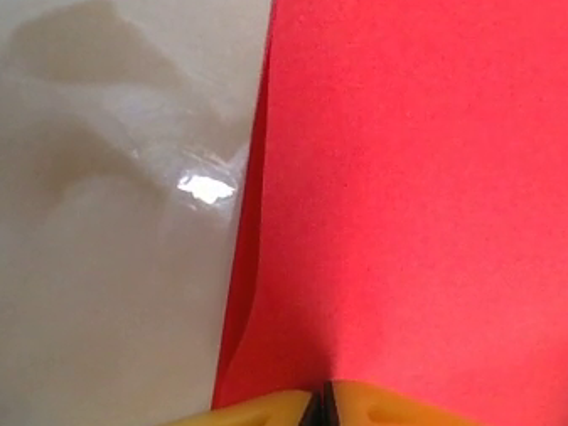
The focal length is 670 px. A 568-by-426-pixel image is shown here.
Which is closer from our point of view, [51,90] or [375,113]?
[51,90]

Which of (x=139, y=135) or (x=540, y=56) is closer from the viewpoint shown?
(x=139, y=135)

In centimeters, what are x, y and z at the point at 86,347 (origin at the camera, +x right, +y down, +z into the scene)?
(-2.0, 1.3, 6.8)

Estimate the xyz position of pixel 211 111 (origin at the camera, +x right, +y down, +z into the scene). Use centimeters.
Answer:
(-0.7, -1.0, 6.6)

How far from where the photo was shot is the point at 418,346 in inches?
4.07

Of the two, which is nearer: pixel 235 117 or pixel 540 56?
pixel 235 117

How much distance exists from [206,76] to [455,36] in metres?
0.04

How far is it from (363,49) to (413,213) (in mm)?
26

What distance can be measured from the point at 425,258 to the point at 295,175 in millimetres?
29

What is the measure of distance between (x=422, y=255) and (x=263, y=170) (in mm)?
33

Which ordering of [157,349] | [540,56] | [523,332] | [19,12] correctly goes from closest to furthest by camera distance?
[19,12] → [157,349] → [540,56] → [523,332]

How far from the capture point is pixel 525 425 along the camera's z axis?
136mm

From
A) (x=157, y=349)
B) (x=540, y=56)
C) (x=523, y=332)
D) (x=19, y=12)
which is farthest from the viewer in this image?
(x=523, y=332)

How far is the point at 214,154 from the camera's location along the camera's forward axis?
0.223ft

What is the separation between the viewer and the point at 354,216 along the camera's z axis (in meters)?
0.09

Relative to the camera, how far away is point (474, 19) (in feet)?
0.28

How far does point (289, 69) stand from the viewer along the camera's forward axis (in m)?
0.07

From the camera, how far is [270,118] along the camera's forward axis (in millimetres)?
72

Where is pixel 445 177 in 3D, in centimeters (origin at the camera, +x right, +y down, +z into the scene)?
(2.3, -0.5, 9.2)

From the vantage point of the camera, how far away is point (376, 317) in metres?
0.10

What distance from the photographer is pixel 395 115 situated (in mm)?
83

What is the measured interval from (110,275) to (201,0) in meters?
0.03

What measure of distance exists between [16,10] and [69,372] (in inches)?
1.40
